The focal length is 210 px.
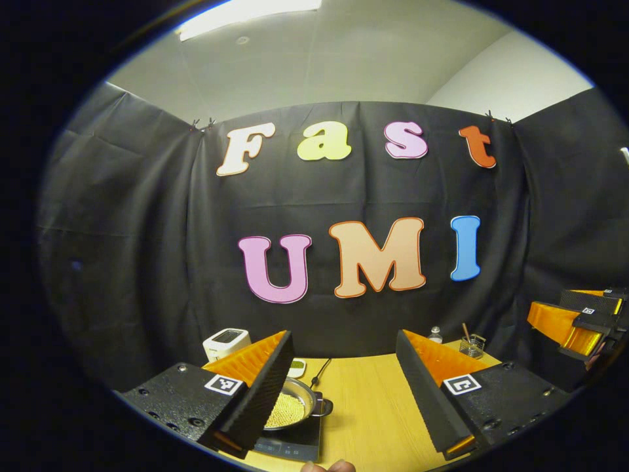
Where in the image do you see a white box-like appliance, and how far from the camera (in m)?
(227, 342), 0.619 m

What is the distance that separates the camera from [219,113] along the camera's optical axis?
56.76 inches

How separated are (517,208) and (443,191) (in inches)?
15.84

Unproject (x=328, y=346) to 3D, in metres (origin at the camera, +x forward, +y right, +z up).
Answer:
(0.741, 0.041, -0.507)

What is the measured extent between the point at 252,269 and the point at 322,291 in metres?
0.30

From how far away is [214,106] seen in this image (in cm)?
137.1

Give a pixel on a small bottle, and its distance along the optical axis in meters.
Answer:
[436, 335], 0.545 meters

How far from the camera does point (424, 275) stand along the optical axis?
0.68 meters

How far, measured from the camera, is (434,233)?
684 mm

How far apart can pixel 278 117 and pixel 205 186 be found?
0.51m

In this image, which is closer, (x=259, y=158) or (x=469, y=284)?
(x=469, y=284)

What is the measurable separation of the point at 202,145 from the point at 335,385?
136.8 centimetres

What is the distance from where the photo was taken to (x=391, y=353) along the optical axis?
0.69m

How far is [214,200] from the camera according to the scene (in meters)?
0.88

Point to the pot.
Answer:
(296, 410)

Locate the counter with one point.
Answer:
(371, 419)

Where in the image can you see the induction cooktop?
[292, 446]

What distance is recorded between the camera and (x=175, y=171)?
32.68 inches

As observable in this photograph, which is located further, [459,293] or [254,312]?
[254,312]

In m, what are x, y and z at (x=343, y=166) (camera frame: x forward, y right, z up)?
(0.768, 0.104, 0.306)

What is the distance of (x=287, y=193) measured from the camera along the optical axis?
2.649 ft
